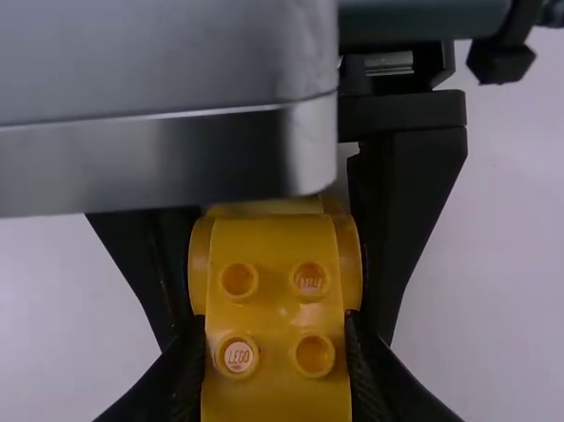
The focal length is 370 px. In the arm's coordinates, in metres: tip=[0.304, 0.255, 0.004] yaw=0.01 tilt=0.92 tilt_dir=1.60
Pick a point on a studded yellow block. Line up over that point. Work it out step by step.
Studded yellow block: pixel (275, 272)
Going straight down, the gripper lands at: (275, 334)
Offset right in the image ≈ 0.001 m
Offset up in the image ≈ 0.013 m
Image right, in the arm's axes = (cos(yaw), sin(yaw)) = (cos(0.01), sin(0.01)) = (1.000, 0.010)
Image up, in the arm's axes = (-sin(yaw), cos(yaw)) = (-0.010, 1.000)
Move = offset right · image right + offset up · image up = 0.001 · (1.000, 0.010) + 0.013 · (-0.010, 1.000) = (0.001, 0.013) m
Target = tip + move = (0.304, 0.255) + (0.001, 0.013) = (0.305, 0.268) m
Distance to move = √(0.001² + 0.013²) = 0.013 m
Lined up already (within 0.02 m)? 0.013 < 0.02, so yes
